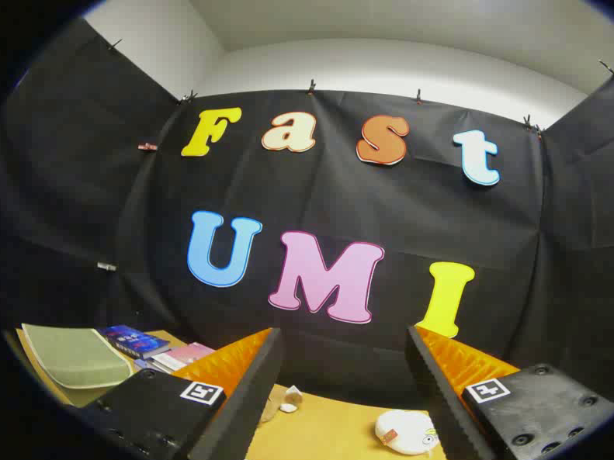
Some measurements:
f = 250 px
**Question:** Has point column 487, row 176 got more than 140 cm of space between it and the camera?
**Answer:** no

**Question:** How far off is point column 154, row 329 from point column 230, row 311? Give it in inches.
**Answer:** I get 20.0 in.

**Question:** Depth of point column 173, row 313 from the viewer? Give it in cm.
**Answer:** I'd say 97.4 cm.

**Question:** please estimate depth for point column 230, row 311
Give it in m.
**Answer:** It's 0.886 m away.

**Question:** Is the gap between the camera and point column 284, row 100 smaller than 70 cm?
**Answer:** no

